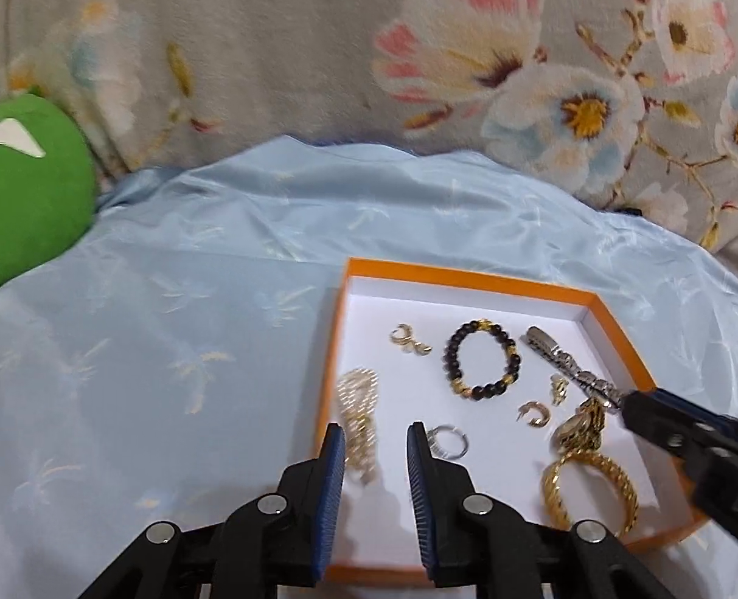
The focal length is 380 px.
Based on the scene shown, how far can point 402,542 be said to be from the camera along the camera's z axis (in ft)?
0.440

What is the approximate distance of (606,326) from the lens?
248mm

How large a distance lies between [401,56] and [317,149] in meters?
0.140

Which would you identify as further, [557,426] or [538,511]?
[557,426]

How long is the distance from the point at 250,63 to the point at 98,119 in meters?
0.214

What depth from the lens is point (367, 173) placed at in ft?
1.180

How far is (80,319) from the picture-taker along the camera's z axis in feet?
0.718

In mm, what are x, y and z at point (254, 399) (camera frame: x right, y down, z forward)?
(-63, 53, 192)

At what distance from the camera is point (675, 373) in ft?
0.796

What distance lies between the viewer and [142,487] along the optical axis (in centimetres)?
13.6

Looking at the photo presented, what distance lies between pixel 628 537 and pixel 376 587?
13.5cm

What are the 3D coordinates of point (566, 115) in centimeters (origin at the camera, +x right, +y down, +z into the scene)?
(23.3, -22.8, 36.6)

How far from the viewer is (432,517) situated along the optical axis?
7.0 cm

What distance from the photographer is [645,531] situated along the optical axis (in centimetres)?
13.2

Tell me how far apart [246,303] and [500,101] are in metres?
0.352

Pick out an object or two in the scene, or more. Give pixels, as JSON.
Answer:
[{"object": "pearl bracelet", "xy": [359, 422]}]

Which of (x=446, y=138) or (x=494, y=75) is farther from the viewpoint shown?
(x=446, y=138)

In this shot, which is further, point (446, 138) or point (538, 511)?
point (446, 138)
